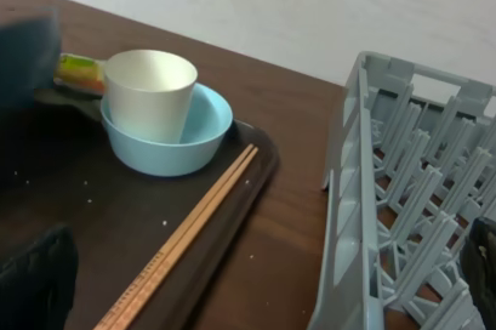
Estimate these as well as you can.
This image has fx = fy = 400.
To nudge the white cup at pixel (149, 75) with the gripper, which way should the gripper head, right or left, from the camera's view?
left
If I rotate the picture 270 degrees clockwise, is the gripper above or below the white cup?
above
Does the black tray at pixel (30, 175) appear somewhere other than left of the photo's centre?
no
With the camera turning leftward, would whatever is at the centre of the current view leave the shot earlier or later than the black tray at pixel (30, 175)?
earlier
